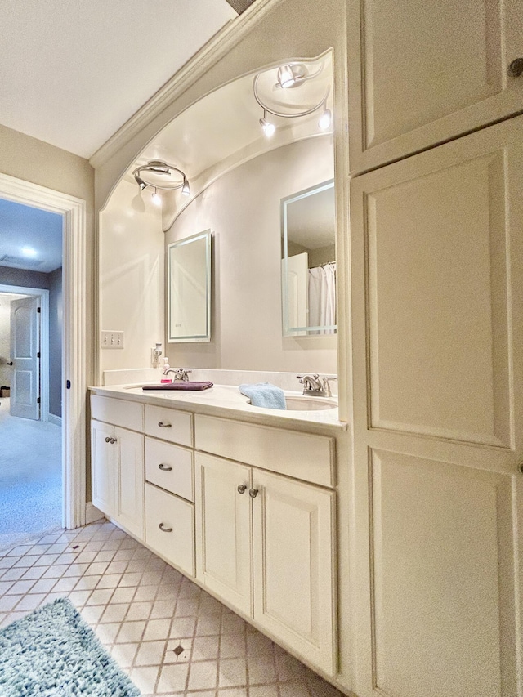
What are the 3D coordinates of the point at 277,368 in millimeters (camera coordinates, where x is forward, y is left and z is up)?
(1840, -95, -116)

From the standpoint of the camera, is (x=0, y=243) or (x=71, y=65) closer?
(x=71, y=65)

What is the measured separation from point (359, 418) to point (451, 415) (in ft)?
0.76

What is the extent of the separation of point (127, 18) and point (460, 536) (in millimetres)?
2118

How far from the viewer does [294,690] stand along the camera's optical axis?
1035 mm

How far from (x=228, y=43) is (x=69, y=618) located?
2.51 m

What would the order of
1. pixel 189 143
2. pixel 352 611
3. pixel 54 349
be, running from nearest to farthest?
pixel 352 611 < pixel 189 143 < pixel 54 349

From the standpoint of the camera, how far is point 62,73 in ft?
4.90

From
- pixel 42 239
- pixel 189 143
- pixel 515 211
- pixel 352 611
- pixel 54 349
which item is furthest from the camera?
pixel 54 349

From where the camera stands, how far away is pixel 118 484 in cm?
182

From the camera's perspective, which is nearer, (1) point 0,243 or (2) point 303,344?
(2) point 303,344

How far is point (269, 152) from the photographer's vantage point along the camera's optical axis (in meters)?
1.88

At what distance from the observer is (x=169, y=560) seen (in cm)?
149

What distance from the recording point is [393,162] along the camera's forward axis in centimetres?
84

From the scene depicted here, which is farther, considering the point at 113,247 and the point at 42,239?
the point at 42,239

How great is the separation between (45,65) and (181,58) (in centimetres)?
64

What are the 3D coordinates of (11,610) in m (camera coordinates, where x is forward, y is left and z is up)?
(1.36, 1.10, -1.15)

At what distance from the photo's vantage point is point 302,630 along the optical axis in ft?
3.31

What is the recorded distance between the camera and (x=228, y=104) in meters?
1.60

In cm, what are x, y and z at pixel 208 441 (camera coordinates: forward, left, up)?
(130, 22, -39)

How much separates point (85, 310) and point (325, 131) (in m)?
1.83

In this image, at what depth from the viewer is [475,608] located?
714 millimetres

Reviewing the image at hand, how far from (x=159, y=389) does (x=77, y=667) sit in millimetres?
1153
